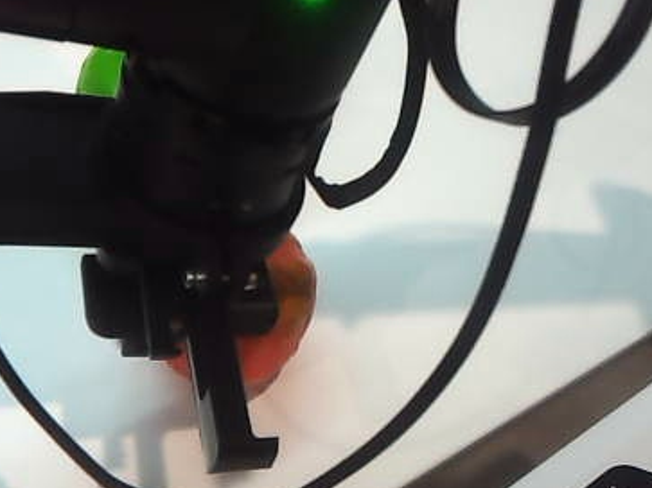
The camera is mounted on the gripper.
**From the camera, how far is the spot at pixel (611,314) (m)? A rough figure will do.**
Approx. 0.45 metres

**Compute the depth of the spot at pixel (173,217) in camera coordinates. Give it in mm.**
Approx. 218 millimetres

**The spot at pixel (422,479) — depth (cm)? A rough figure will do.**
Approx. 37 centimetres

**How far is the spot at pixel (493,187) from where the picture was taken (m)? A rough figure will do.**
Approx. 0.48 metres

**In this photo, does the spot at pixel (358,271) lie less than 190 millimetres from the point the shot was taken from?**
No

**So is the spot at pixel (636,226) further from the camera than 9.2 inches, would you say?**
Yes

